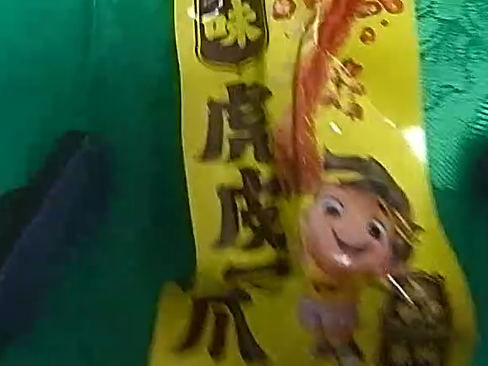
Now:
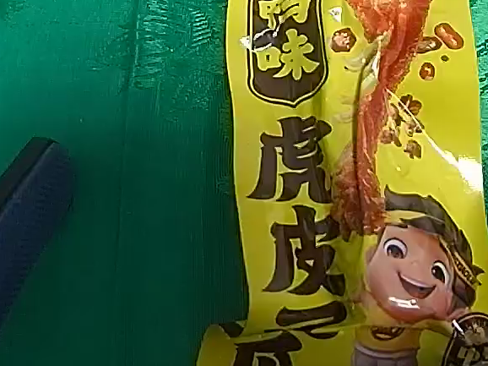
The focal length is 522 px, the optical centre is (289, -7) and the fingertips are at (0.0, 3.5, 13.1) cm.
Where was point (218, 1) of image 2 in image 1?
out of view
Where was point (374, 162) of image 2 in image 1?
[313, 125]
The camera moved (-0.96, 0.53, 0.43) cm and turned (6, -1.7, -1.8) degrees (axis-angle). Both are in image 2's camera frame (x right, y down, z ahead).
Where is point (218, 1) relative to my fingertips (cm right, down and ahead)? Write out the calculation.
In image 1: out of view, so can't triangulate
Depth: about 13.6 cm
Right of the camera = (x - centre x) * depth / focal length = (218 - 289) * 13.6 / 522 = -1.8 cm
Down from the camera = (y - centre y) * depth / focal length = (1 - (-7)) * 13.6 / 522 = 0.2 cm
From the fingertips = (right, down, depth) - fingertips = (-1.8, 0.2, 13.6) - (0.0, 3.5, 13.1) = (-1.8, -3.3, 0.5) cm
Between the fingers? no
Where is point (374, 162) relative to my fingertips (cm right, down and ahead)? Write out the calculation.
In image 1: (313, 125)
Lens distortion: small
Corrected for the turn = (313, 125) rotated by (-6, 1.7, 1.8) degrees = (324, 186)
Shift in x = 324 - 374 = -50 px
Pixels from centre = 324 - 289 = 35 px
Depth = (focal length * move right - pixels from centre * move ahead) / shift = (522 * (-0.96) - 35 * 0.43) / (-50) = (-501.12 - 15.05) / (-50) = -516.17 / (-50) = 10.3 cm
Right of the camera: about 1.8 cm
Down from the camera: about 3.5 cm
From the fingertips = (right, down, depth) - fingertips = (1.8, 3.5, 10.3) - (0.0, 3.5, 13.1) = (1.8, 0.0, -2.8) cm
Between the fingers? maybe
